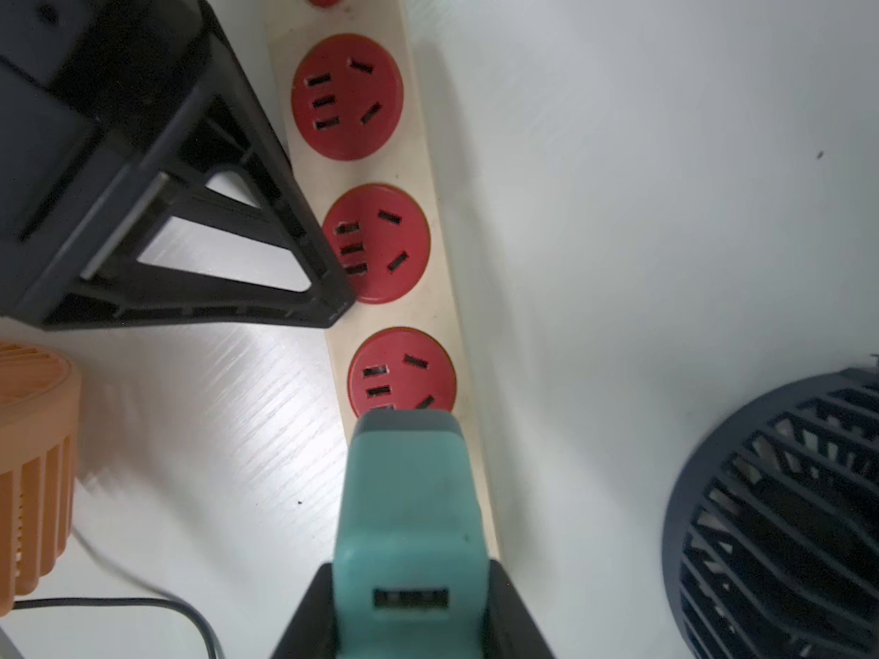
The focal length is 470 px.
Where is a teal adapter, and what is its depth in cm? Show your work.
Position in the image: (409, 562)
Endpoints: (332, 571), (488, 571)
Span in pixels = 488 - 332 = 156 px
Actual span ≈ 2.5 cm
Distance from the camera = focal length * actual span / span in pixels = 470 * 2.5 / 156 = 7.5 cm
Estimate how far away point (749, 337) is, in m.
0.17
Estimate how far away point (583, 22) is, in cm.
17.1
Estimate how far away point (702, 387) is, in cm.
17.6
